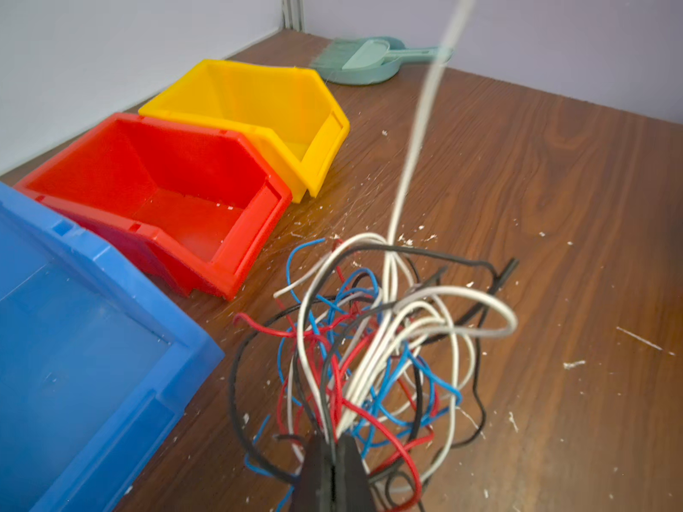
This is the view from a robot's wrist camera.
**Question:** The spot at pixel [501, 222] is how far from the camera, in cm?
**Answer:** 30.3cm, roughly.

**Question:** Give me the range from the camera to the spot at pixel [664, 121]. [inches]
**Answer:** Around 16.1in.

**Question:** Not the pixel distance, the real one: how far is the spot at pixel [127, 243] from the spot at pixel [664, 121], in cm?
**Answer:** Roughly 63.8cm.

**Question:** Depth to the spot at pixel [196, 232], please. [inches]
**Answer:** It's about 11.6in away.

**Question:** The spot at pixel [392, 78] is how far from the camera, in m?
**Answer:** 0.503m, roughly.

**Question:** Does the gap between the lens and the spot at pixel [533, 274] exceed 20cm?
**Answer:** Yes.

